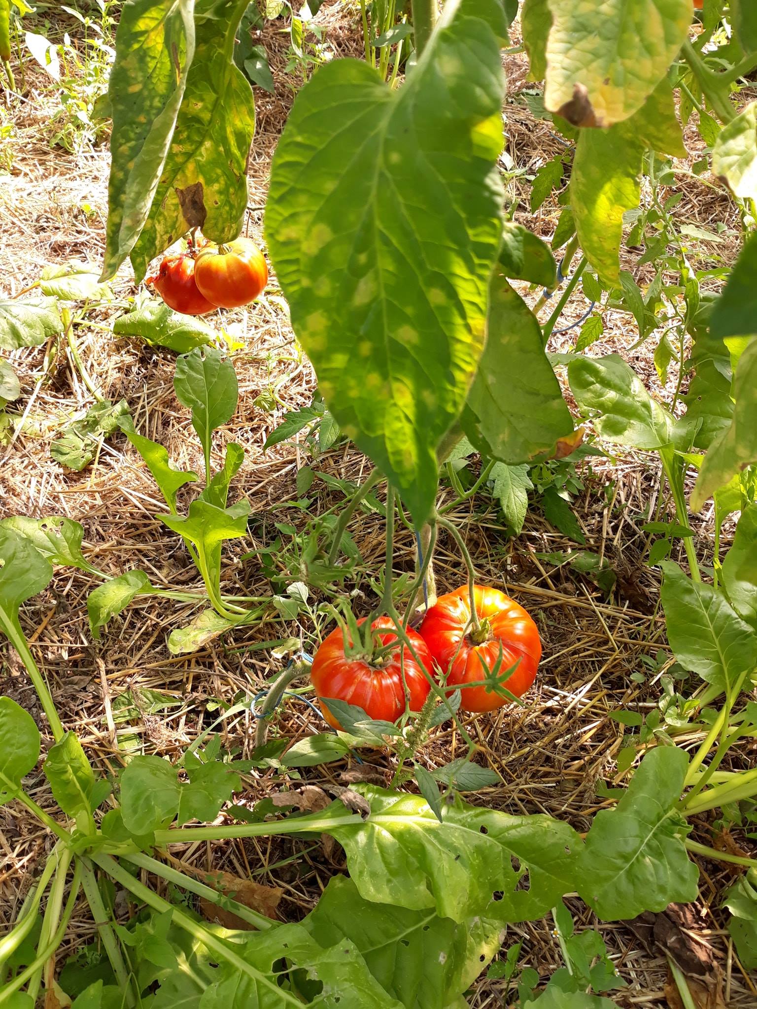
In the real world, how wide is the ripe red tomato at 371,677? Reply in plain English. Answer: 0.081 meters wide.
Quick check: the curled dry leaf at 242,896 wider than 0.018 meters? Reply YES or NO. Answer: YES.
Work out how far the curled dry leaf at 242,896 is from the tomato cluster at 436,658. Reply in plain English. Answer: 0.209 meters
What is the Euclidean distance between the plant stem at 200,889 and the ripe red tomato at 371,677? Reply in plain English. Answer: Straight line: 0.176 meters.
